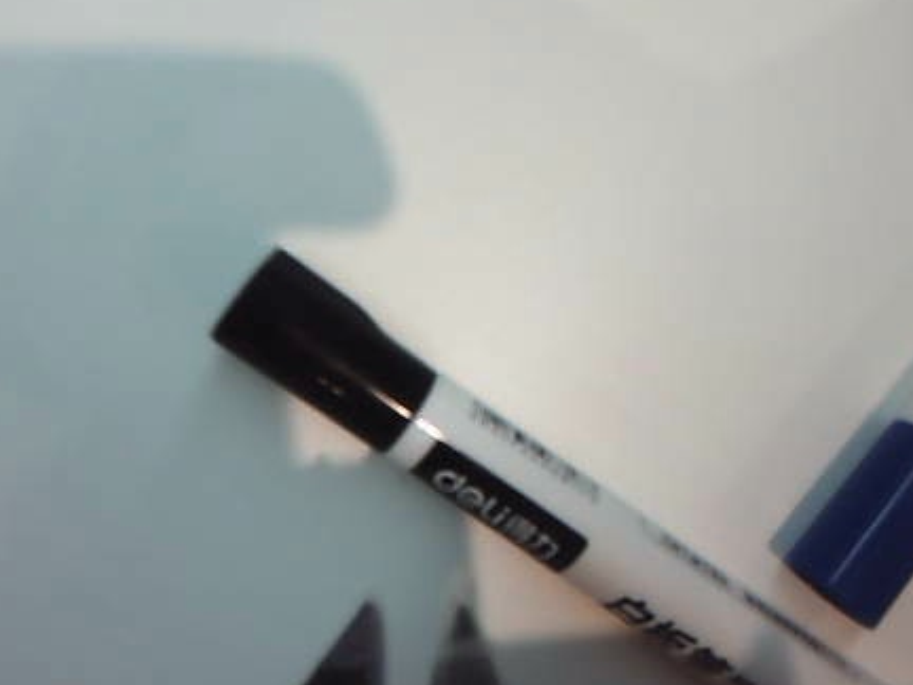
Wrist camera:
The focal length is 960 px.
> sideways + vertical offset from gripper axis to the black-capped marker at [290, 324]
Use a full sentence.
In its own frame, the gripper should go toward the black-capped marker at [290, 324] by 2.2cm left and 0.4cm up.
> What forward distance along the approach axis separates the fingertips from the black-capped marker at [290, 324]? Use a full sentence.
For the fingertips to be even with the black-capped marker at [290, 324], the arm must advance 5.1cm.
